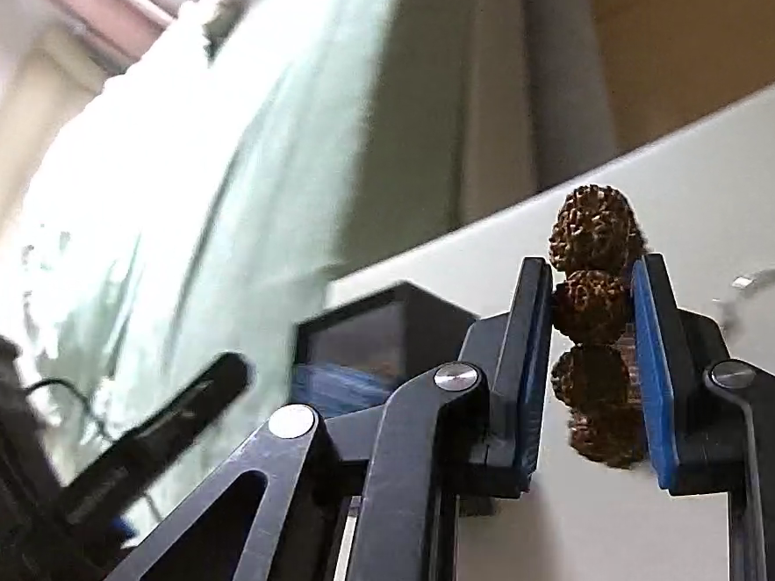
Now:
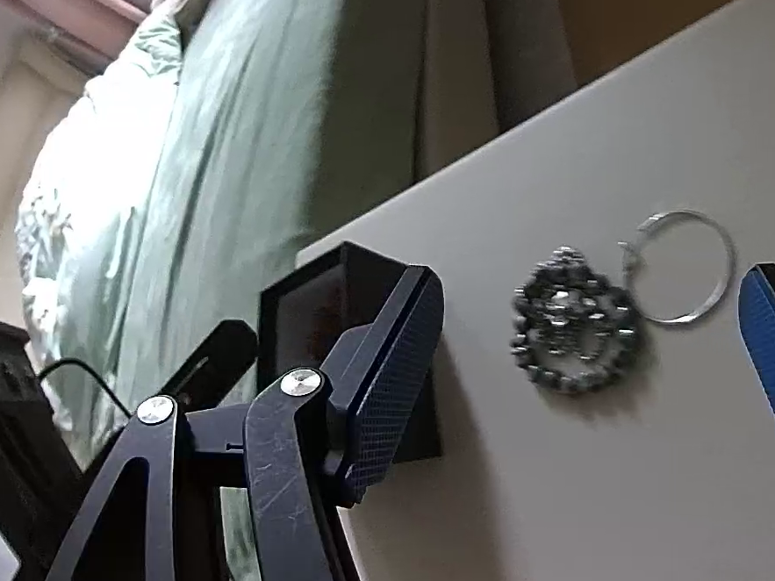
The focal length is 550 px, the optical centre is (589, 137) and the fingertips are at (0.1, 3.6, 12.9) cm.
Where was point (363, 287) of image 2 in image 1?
[421, 334]
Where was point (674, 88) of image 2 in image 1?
[764, 140]
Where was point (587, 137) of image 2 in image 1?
[667, 186]
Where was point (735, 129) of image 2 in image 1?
out of view
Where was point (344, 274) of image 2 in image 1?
[402, 315]
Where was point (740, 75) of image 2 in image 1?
out of view
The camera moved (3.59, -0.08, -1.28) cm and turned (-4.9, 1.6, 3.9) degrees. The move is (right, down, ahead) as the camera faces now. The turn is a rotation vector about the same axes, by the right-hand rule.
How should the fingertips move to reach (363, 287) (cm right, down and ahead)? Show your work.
Match in image 1: (421, 334)
Lens distortion: too large to triangulate
Estimated depth: about 26.7 cm
Right of the camera: about -12.0 cm
Down from the camera: about 8.0 cm
From the fingertips = (right, down, depth) - fingertips = (-12.0, 8.0, 26.7) - (0.1, 3.6, 12.9) = (-12.1, 4.4, 13.8) cm
Would the fingertips close on that exact spot? no
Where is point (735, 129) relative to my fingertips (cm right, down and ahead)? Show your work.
Match in image 1: out of view, so can't triangulate
Estimated depth: about 24.4 cm
Right of the camera = (x - centre x) * depth / focal length = (735 - 589) * 24.4 / 550 = 6.5 cm
Down from the camera = (y - centre y) * depth / focal length = (129 - 137) * 24.4 / 550 = -0.4 cm
From the fingertips = (right, down, depth) - fingertips = (6.5, -0.4, 24.4) - (0.1, 3.6, 12.9) = (6.4, -4.0, 11.5) cm
Would the fingertips close on that exact spot? no
